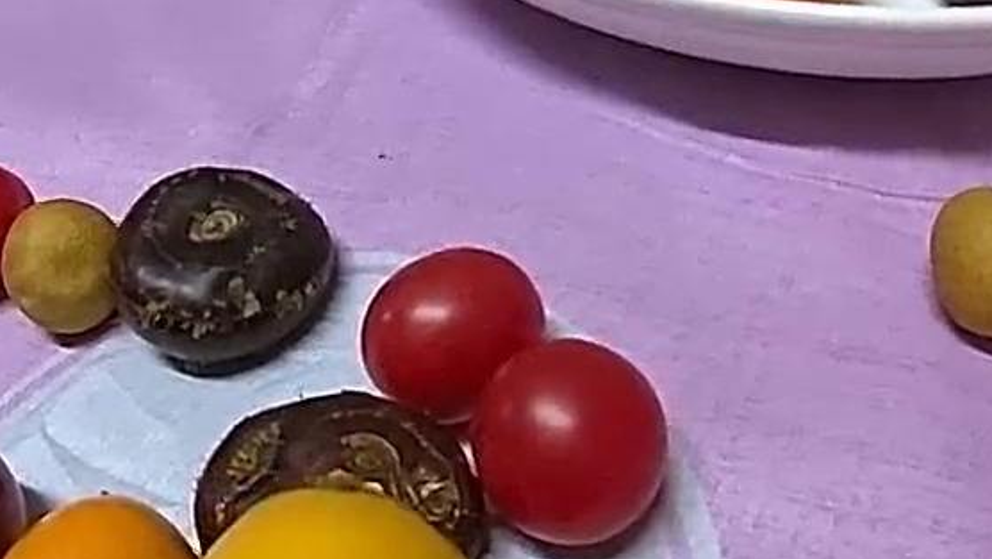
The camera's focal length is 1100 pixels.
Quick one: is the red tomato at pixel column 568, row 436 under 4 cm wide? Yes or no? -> Yes
